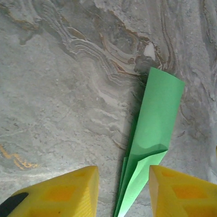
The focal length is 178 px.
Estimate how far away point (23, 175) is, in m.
0.13
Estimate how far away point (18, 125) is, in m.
0.12
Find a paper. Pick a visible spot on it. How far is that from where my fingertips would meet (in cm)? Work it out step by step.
Where the fingertips would meet: pixel (123, 175), depth ≈ 9.3 cm
Paper: pixel (157, 113), depth ≈ 20.8 cm
Forward = object depth - fingertip depth = 20.8 - 9.3 = 11.5 cm
Right of the fingertips ≈ 4.1 cm
Down from the fingertips ≈ -3.0 cm
Distance = sqrt(forward^2 + right^2 + down^2) = sqrt(11.5^2 + 4.1^2 + (-3.0)^2) = 12.6 cm
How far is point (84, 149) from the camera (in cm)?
16.3
